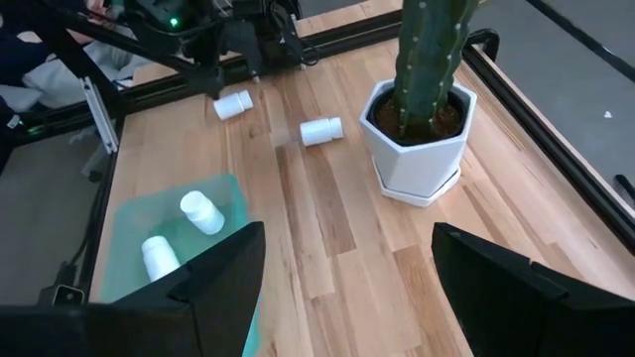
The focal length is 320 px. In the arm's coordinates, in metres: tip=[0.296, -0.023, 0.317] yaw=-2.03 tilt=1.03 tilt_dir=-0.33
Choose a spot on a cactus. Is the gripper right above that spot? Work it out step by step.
Cactus: pixel (433, 35)
Going straight down, the gripper lands: below the picture
Error right in the picture ≈ 0.076 m
Error up in the picture ≈ 0.232 m
Picture right, in the arm's axes = (cos(yaw), sin(yaw)) = (cos(-2.03), sin(-2.03)) = (-0.443, -0.896)
Picture up, in the arm's axes = (-sin(yaw), cos(yaw)) = (0.896, -0.443)
Move = error right × picture right + error up × picture up = 0.076 × (-0.443, -0.896) + 0.232 × (0.896, -0.443) = (0.174, -0.171) m
New position = tip + move = (0.296, -0.023) + (0.174, -0.171) = (0.470, -0.194) m
Distance to move = √(0.174² + (-0.171)²) = 0.244 m
Lined up (within 0.02 m)? 0.244 ≥ 0.02, so no
